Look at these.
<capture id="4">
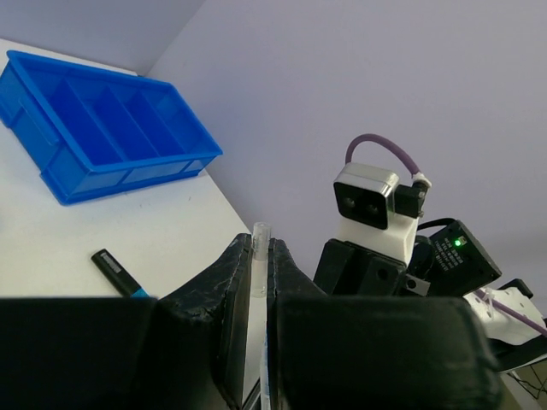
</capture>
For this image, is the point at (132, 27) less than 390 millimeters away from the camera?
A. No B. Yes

A.

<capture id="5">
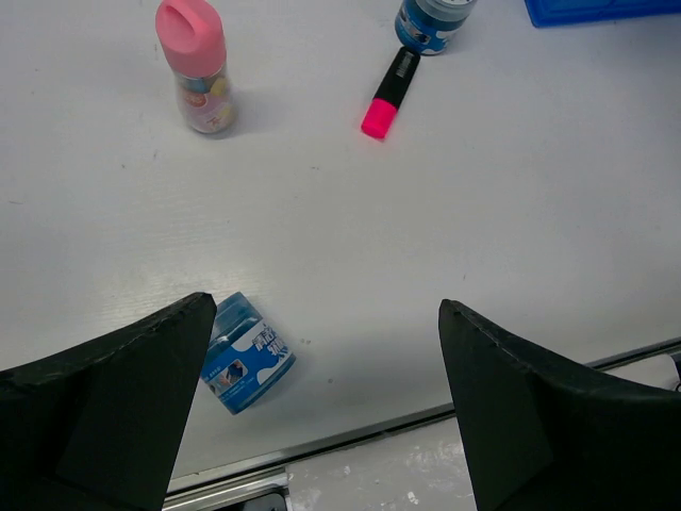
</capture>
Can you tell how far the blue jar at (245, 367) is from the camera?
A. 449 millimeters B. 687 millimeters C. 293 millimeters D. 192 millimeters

C.

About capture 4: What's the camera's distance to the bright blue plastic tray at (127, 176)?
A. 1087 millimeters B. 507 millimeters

B.

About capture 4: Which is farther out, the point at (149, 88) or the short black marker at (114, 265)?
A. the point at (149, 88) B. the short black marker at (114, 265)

A.

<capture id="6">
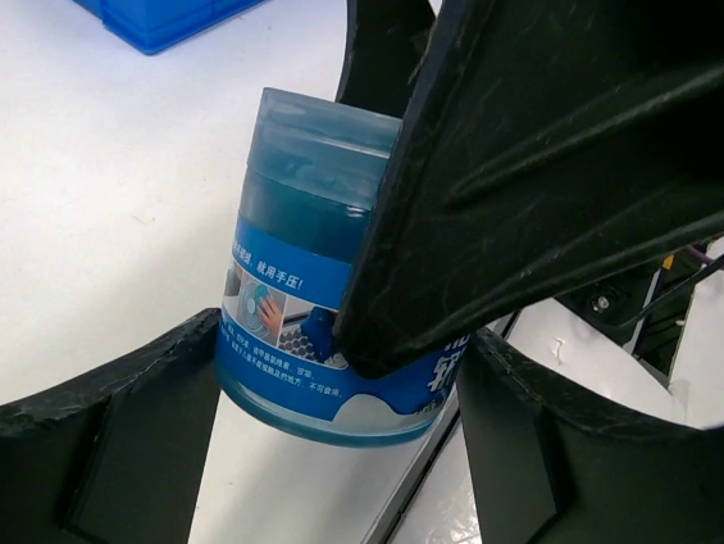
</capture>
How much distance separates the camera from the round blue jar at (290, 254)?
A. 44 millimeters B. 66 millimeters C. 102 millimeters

C.

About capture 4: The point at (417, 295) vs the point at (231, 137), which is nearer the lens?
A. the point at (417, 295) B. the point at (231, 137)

A.

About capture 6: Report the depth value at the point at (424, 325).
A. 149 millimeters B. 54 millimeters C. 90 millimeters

C.

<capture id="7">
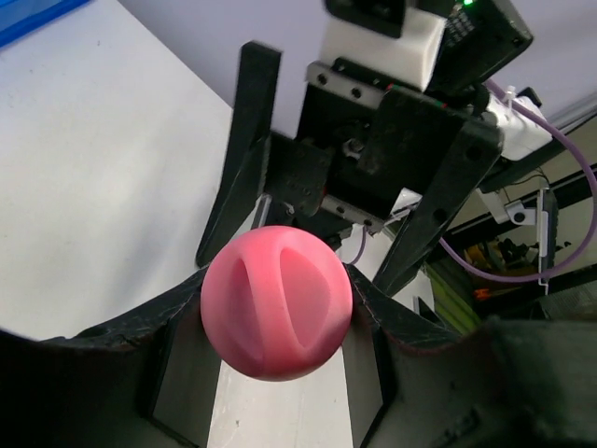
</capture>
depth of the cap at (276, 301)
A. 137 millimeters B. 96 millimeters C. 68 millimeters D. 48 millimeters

B.

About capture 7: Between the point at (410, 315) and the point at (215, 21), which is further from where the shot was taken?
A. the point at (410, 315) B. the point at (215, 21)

B.

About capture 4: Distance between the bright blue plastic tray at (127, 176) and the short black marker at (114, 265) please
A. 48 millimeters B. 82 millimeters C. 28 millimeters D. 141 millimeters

D.

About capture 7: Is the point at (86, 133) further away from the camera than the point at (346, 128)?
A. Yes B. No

A.

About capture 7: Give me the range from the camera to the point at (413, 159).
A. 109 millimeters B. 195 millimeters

B.

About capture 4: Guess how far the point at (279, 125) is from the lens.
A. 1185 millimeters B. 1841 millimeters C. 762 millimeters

C.

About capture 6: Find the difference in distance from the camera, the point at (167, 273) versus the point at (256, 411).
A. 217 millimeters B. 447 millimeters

A.

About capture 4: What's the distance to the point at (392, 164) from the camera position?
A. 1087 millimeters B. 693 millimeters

B.

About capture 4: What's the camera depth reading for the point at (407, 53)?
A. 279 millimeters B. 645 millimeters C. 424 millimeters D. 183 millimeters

B.

